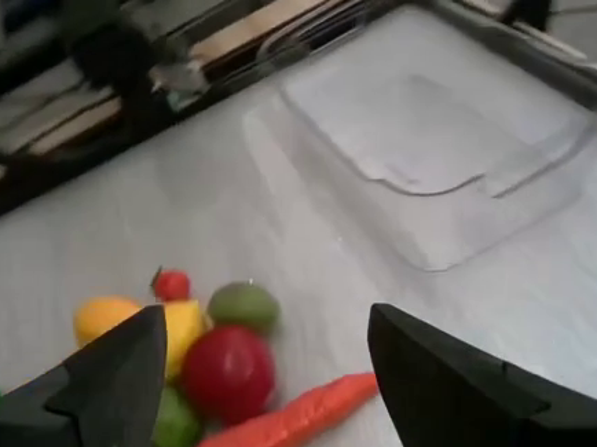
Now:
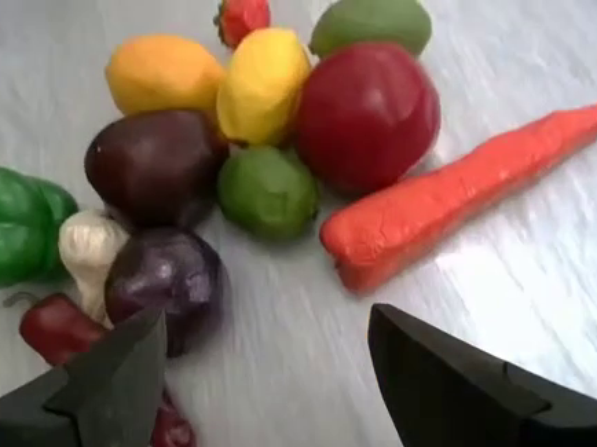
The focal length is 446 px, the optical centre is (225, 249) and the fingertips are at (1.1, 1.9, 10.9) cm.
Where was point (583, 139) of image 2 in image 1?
[362, 396]
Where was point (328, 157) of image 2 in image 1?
[201, 400]
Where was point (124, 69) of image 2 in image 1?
[83, 324]
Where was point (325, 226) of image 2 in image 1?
out of view
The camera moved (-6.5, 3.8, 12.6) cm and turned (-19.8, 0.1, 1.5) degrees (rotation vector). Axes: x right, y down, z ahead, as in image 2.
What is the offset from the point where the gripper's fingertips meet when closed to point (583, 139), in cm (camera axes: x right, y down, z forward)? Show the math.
Same point in image 1: (362, 396)
Lens distortion: small
Without the rotation = (362, 396) rotated by (19.8, -0.1, -1.5) degrees = (356, 233)
Shift in x = 356 − 583 = -227 px
Pixels from centre = 356 − 225 = 131 px
Depth = (focal length × move right − pixels from centre × move ahead) / shift = (446 × (-6.5) − 131 × 12.6) / (-227) = (-2899 − 1650.6) / (-227) = -4549.6 / (-227) = 20.0 cm
Right of the camera ≈ 16.3 cm
Down from the camera ≈ -5.0 cm
From the fingertips = (right, down, depth) − fingertips = (16.3, -5.0, 20.0) − (1.1, 1.9, 10.9) = (15.2, -6.9, 9.1) cm
Between the fingers? no
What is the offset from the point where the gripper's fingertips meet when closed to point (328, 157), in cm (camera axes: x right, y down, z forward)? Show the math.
Same point in image 1: (201, 400)
Lens distortion: small
Without the rotation = (201, 400) rotated by (19.8, -0.1, -1.5) degrees = (203, 241)
Shift in x = 203 − 328 = -125 px
Pixels from centre = 203 − 225 = -22 px
Depth = (focal length × move right − pixels from centre × move ahead) / shift = (446 × (-6.5) − (-22) × 12.6) / (-125) = (-2899 − (-277.2)) / (-125) = -2621.8 / (-125) = 21.0 cm
Right of the camera = (x − centre x) × depth / focal length = (328 − 225) × 21.0 / 446 = 4.8 cm
Down from the camera = (y − centre y) × depth / focal length = (157 − 249) × 21.0 / 446 = -4.3 cm
From the fingertips = (right, down, depth) − fingertips = (4.8, -4.3, 21.0) − (1.1, 1.9, 10.9) = (3.7, -6.2, 10.1) cm
Between the fingers? no
